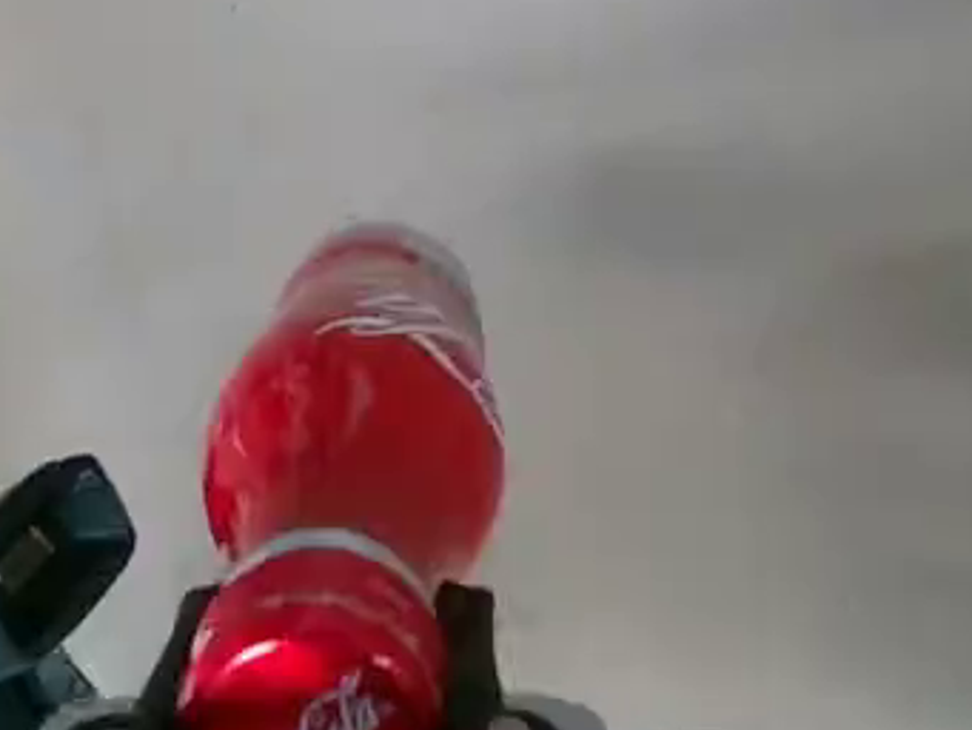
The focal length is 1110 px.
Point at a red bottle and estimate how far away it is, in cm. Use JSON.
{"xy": [354, 449], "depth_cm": 17.2}
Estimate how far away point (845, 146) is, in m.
0.441
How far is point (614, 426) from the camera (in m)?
0.561
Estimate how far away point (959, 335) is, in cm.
43.6
